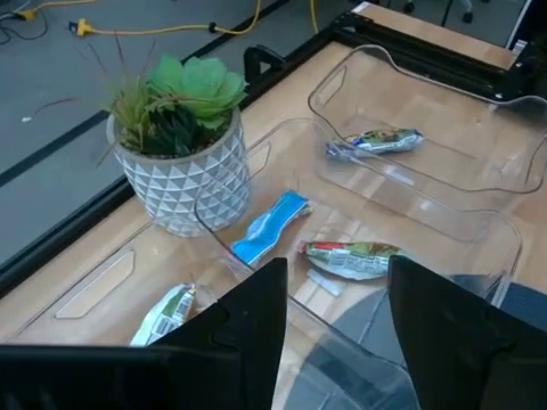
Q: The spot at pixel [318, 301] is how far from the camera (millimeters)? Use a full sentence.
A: The estimated depth of the spot at pixel [318, 301] from the camera is 382mm.
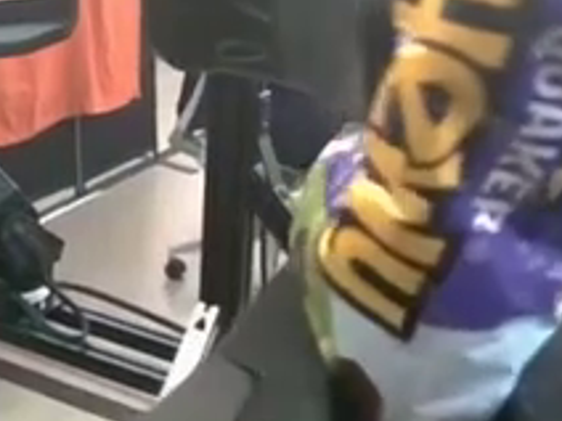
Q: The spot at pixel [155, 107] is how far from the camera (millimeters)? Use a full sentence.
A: The estimated depth of the spot at pixel [155, 107] from the camera is 3830mm.
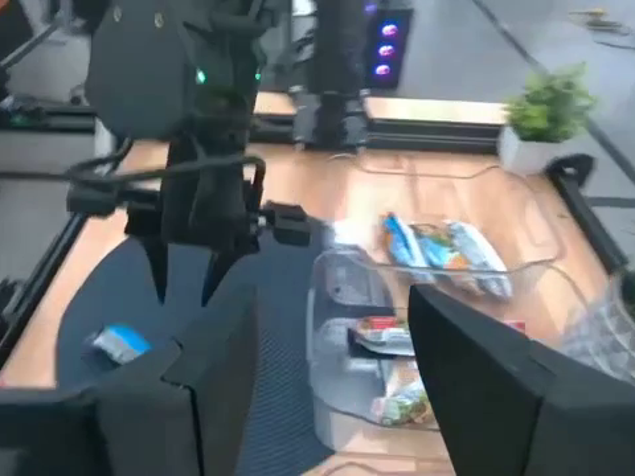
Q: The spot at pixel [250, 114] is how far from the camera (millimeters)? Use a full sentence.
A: The estimated depth of the spot at pixel [250, 114] from the camera is 298mm.
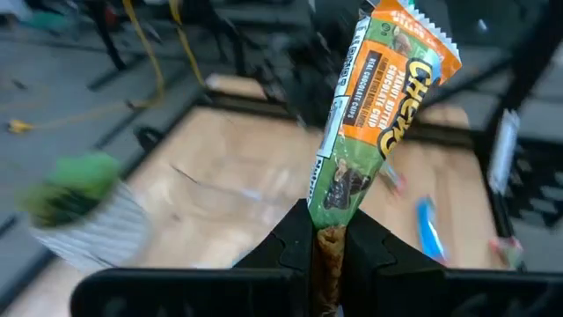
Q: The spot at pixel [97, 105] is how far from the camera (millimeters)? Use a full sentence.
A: The estimated depth of the spot at pixel [97, 105] from the camera is 2465mm.
